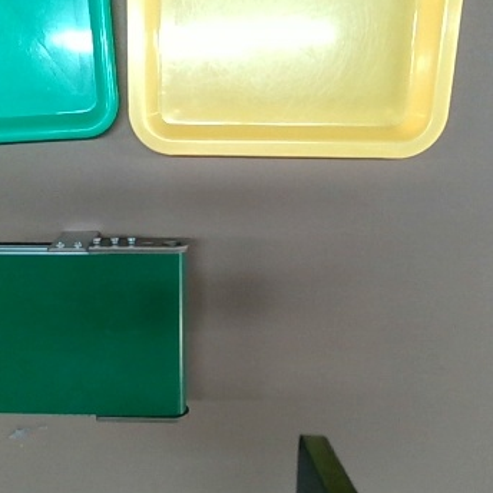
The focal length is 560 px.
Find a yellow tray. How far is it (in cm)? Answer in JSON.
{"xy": [295, 23], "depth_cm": 46.7}
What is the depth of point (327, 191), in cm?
50.2
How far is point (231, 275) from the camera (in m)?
0.527
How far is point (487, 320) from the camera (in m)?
0.526
